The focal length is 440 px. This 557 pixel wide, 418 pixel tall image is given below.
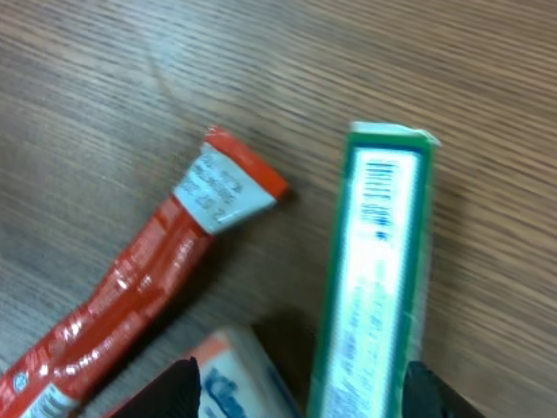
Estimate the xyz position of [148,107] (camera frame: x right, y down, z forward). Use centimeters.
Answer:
(-5.3, -4.2, 18.4)

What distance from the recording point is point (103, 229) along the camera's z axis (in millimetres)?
181

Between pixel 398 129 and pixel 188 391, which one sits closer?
pixel 188 391

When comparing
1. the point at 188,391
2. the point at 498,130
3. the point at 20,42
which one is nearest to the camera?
the point at 188,391

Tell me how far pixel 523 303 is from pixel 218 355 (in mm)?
102

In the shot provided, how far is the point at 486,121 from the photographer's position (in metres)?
0.152

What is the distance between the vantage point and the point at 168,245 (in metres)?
0.156

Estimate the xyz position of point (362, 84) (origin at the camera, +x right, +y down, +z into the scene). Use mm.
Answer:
(32, -47, 164)

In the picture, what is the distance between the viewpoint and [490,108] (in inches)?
6.01

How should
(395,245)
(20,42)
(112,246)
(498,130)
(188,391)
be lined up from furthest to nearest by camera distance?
(20,42) → (112,246) → (498,130) → (395,245) → (188,391)

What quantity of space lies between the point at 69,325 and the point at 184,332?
43 mm

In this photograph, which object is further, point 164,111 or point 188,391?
point 164,111

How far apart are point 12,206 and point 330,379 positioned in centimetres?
15.4

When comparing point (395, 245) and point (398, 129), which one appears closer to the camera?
point (395, 245)

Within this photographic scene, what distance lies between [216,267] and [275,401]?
0.055 metres

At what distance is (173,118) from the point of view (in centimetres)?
18.0

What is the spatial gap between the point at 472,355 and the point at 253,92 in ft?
0.410

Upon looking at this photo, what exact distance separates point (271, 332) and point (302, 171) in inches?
2.38

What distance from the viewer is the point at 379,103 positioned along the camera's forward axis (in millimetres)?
162

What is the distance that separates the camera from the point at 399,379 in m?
0.117

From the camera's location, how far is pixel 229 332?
0.142m

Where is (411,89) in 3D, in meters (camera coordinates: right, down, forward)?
(0.049, -0.044, 0.160)

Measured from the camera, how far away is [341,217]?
12.8 centimetres
